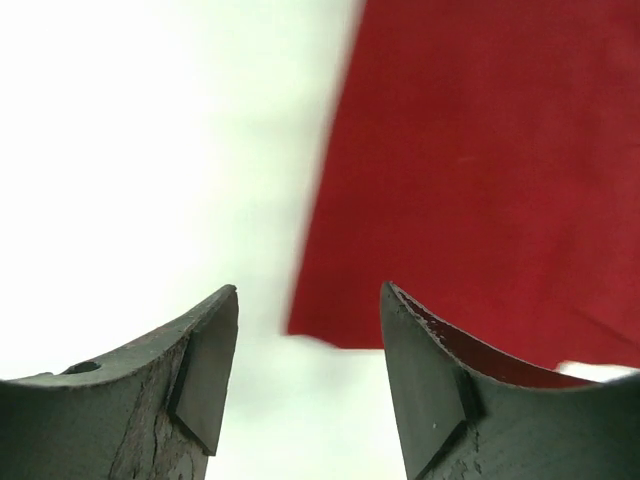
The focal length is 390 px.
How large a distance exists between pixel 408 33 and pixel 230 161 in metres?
0.111

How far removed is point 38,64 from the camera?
0.153 m

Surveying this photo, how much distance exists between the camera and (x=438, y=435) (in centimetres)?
8.0

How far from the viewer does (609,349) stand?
0.276 metres

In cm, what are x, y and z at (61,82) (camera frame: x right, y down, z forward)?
(-10.4, -6.5, 15.6)

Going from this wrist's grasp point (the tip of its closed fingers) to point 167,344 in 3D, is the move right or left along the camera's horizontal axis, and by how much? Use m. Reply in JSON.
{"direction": "left", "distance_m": 0.031}

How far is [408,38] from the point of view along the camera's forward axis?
197 mm

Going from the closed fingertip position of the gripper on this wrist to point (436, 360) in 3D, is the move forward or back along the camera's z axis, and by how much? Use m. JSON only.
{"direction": "back", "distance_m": 0.066}

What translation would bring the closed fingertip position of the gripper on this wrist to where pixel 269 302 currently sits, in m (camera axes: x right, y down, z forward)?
(-0.021, 0.009, 0.046)

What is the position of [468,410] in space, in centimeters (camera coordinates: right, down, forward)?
(2.5, 2.8, 6.5)

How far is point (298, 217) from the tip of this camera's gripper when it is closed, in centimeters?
5.6

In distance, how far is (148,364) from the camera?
7.5 cm

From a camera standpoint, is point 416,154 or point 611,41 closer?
point 416,154

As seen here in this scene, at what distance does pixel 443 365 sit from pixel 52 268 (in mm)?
162

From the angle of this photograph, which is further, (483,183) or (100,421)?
(483,183)

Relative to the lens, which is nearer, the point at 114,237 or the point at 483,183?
the point at 114,237

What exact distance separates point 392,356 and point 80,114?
155mm

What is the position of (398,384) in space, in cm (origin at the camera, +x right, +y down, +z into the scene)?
(2.3, 4.2, 11.6)

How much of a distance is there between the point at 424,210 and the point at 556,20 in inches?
5.54

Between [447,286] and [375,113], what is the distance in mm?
103

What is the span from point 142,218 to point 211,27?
0.089 m

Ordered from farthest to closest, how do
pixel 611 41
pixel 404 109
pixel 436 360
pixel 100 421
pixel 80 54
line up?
pixel 611 41, pixel 404 109, pixel 80 54, pixel 436 360, pixel 100 421

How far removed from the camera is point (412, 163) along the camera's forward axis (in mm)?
207

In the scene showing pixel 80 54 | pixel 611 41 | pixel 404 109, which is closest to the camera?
pixel 80 54

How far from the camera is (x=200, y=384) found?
9.6cm

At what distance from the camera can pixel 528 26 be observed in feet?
0.725

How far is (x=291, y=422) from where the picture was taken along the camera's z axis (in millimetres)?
207
